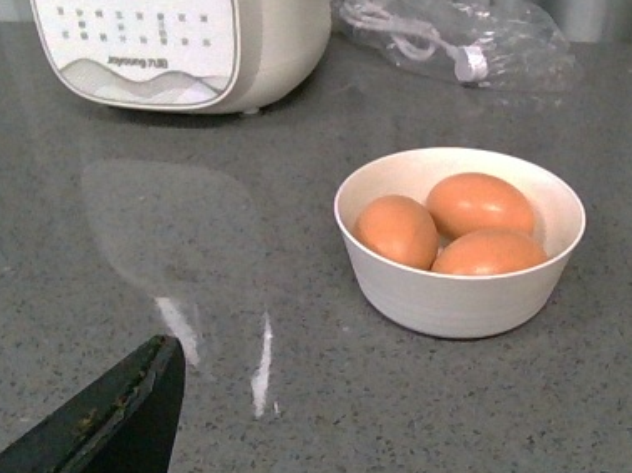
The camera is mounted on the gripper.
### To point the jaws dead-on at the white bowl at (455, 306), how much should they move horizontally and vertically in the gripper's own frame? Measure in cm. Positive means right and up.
2.0, -11.0

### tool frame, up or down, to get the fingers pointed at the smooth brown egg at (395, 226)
down

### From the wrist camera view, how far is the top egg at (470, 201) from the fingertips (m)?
0.243

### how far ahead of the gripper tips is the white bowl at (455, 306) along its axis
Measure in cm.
14.9

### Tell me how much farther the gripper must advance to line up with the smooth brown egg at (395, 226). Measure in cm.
19.0

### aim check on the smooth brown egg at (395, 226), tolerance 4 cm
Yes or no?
no

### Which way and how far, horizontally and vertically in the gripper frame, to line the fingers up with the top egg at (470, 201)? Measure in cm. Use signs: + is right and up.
3.3, -9.9

